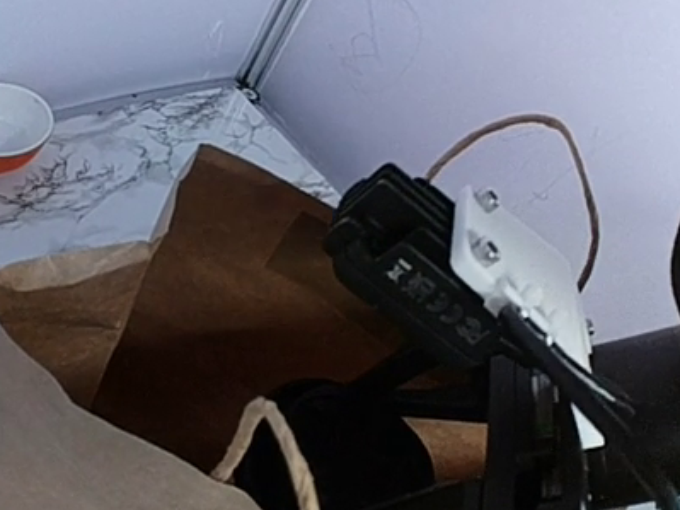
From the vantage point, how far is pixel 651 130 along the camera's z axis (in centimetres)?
57.5

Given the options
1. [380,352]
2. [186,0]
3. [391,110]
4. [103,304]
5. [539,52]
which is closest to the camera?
[103,304]

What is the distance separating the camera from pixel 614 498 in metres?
0.153

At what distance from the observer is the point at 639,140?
58.8cm

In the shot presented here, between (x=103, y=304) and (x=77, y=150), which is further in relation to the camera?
(x=77, y=150)

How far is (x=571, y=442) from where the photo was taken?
145 millimetres

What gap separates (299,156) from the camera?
797mm

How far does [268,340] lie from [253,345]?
0.034 ft

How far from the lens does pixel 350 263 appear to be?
0.443ft

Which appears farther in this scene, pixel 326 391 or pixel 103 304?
pixel 326 391

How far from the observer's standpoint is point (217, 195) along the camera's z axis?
241mm

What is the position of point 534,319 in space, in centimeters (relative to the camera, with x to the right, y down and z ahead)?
(4.6, 1.5, 13.2)

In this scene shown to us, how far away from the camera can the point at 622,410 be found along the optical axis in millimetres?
150

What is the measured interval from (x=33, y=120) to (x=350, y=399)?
1.617ft

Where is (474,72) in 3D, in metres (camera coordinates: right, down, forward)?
(0.169, -0.227, 0.683)

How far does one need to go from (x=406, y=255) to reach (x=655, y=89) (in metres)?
0.575

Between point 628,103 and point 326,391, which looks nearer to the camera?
point 326,391

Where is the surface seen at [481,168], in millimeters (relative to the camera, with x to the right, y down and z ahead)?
(181, -112, 719)

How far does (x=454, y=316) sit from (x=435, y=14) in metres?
0.644

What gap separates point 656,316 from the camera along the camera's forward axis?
63.4 centimetres

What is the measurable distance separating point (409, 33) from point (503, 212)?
628 millimetres

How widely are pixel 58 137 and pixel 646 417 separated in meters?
0.639

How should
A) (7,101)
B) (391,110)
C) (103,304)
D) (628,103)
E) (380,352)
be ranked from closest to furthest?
1. (103,304)
2. (380,352)
3. (7,101)
4. (628,103)
5. (391,110)
